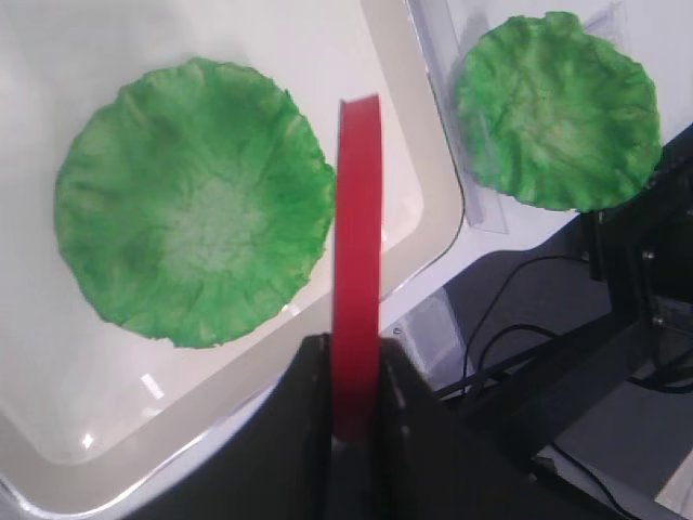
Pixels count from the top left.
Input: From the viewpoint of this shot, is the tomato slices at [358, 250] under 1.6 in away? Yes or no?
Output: no
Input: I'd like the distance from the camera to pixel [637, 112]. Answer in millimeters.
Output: about 263 mm
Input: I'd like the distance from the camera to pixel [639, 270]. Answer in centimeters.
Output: about 45.5 cm
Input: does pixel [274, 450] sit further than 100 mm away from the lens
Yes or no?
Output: no
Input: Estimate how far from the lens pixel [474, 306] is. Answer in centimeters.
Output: about 74.4 cm
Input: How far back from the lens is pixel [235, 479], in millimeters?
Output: about 66 mm
